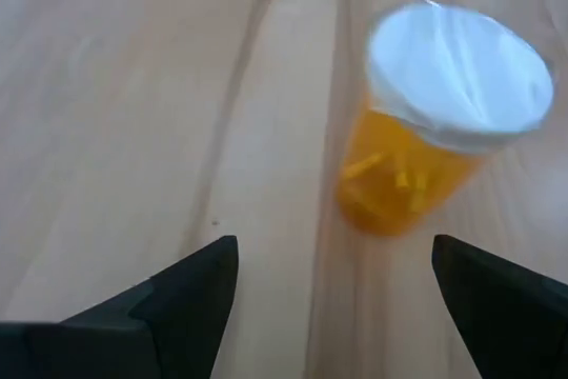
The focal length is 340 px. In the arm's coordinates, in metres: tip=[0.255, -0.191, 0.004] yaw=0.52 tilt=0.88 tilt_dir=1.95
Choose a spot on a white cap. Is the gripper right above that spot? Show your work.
White cap: pixel (459, 77)
Spot straight below the gripper: (326, 268)
Offset right in the image ≈ 0.020 m
Offset up in the image ≈ 0.029 m
Image right, in the arm's axes = (cos(yaw), sin(yaw)) = (cos(0.52), sin(0.52)) = (0.868, 0.497)
Image up, in the arm's axes = (-sin(yaw), cos(yaw)) = (-0.497, 0.868)
Move = offset right × image right + offset up × image up = 0.020 × (0.868, 0.497) + 0.029 × (-0.497, 0.868) = (0.003, 0.035) m
Target = tip + move = (0.255, -0.191) + (0.003, 0.035) = (0.258, -0.156) m
Distance to move = √(0.003² + 0.035²) = 0.035 m
Lined up (within 0.02 m)? 0.035 ≥ 0.02, so no
